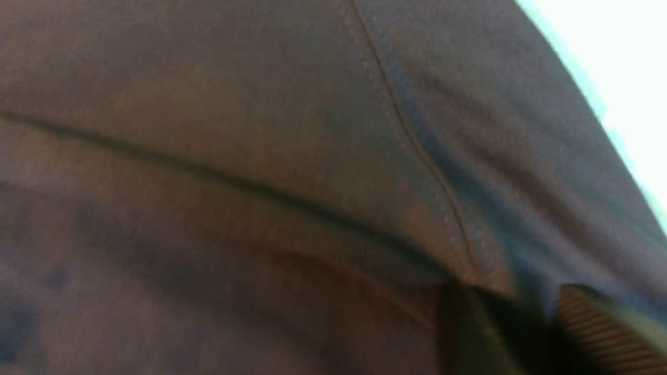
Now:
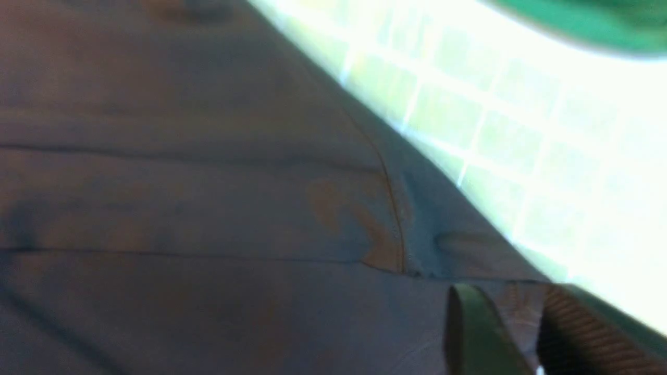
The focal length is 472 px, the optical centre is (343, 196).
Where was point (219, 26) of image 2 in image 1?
out of view
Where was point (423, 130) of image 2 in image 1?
out of view
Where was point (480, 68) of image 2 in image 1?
out of view
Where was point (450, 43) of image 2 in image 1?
out of view
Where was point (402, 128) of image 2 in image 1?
out of view
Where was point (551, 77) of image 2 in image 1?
out of view
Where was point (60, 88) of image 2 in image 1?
out of view
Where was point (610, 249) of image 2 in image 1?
out of view
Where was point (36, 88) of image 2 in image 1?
out of view
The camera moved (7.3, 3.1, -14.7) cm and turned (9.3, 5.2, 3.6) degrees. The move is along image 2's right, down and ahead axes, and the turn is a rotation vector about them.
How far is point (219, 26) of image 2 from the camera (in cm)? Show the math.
In image 1: out of view, so can't triangulate
Depth ≈ 27.2 cm
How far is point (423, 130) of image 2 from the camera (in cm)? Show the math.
In image 1: out of view, so can't triangulate
Depth ≈ 29.6 cm
